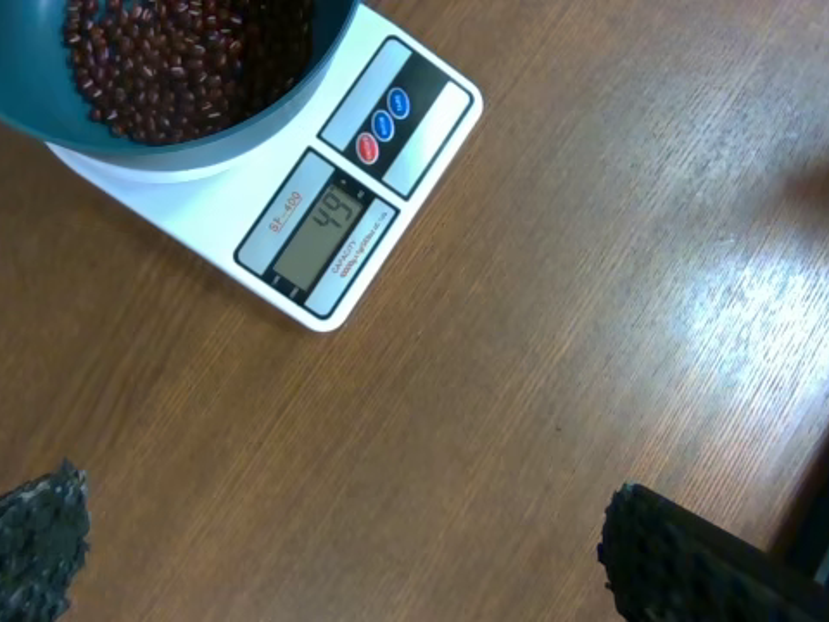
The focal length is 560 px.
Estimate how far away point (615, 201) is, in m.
0.31
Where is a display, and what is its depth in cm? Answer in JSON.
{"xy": [337, 209], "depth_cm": 27.9}
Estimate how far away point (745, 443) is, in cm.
29.6
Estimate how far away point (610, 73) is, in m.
0.31
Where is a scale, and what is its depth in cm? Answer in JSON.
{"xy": [297, 216], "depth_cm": 27.6}
